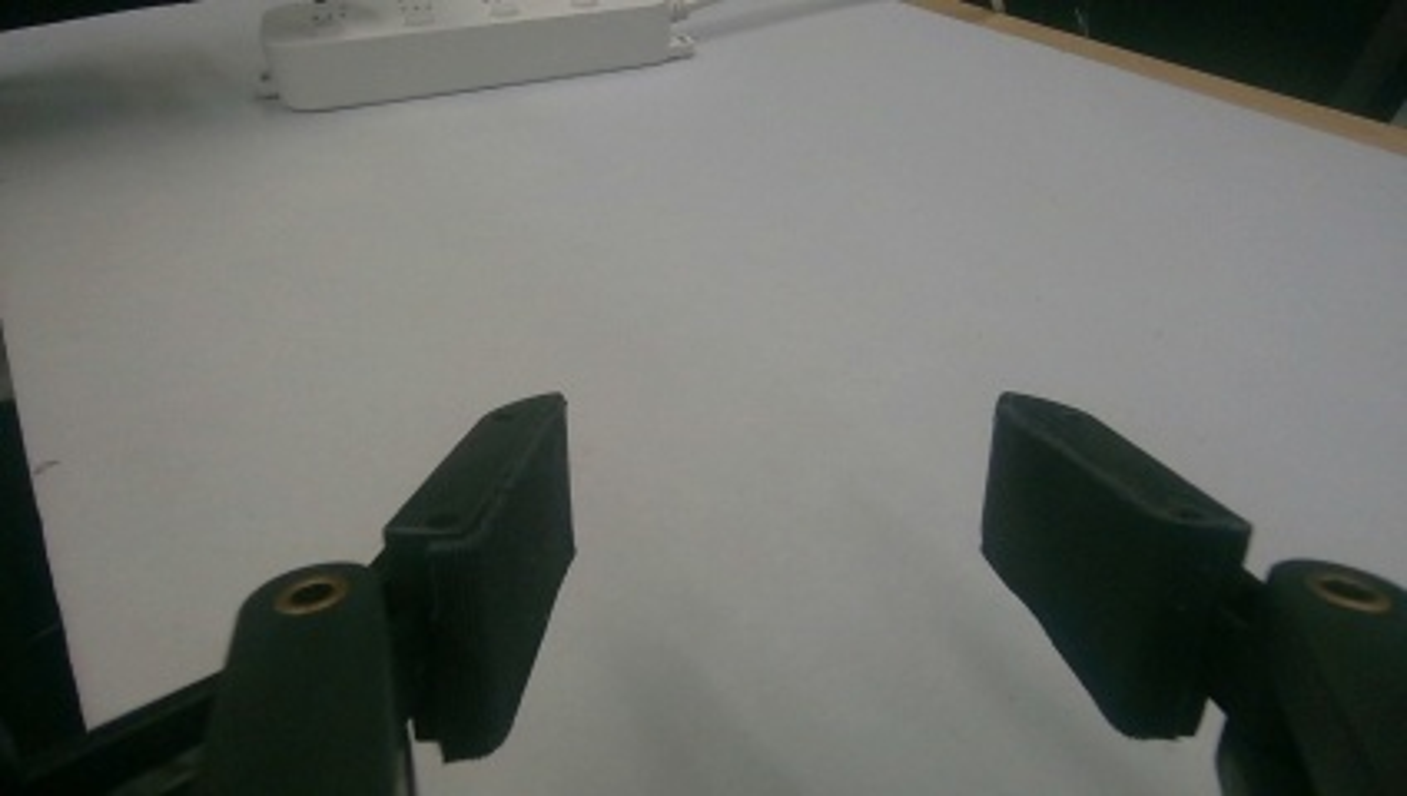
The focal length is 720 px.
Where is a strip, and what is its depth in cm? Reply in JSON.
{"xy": [466, 44], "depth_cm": 35.7}
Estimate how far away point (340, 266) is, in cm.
25.3
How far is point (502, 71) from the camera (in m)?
0.371
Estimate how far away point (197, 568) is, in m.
0.164
